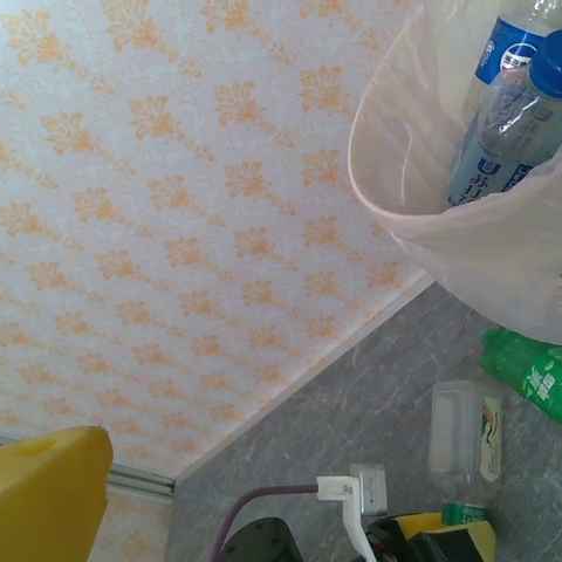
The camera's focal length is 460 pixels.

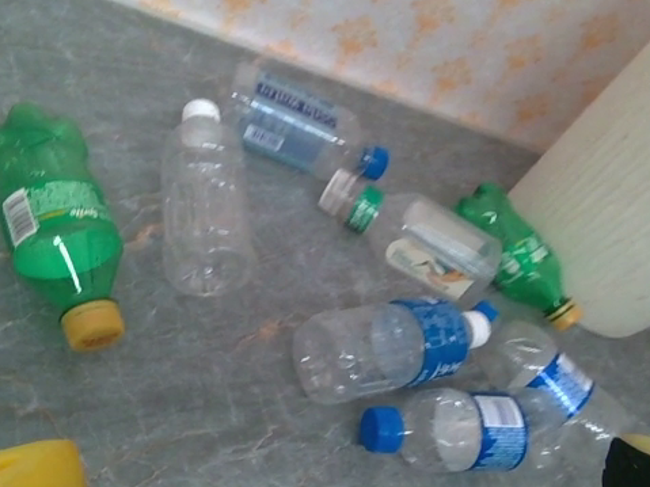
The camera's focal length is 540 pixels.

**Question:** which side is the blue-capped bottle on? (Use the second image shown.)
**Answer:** Right.

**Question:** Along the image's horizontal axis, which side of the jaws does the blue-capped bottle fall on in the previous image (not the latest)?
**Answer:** Right.

